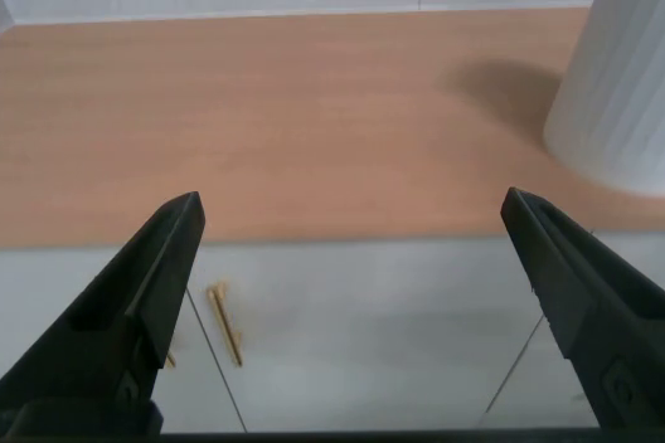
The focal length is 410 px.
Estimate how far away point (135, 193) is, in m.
0.39
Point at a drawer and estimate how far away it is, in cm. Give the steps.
Location: (383, 324)
Opposite edges: (212, 340), (529, 331)
Apparent size = √((529 - 212)² + (340 - 331)²) = 317 px
Actual size ≈ 39.6 cm
Distance = focal length · actual size / apparent size = 410 · 39.6 / 317 = 51.2 cm
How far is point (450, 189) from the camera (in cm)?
39.1
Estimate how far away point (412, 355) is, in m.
0.55
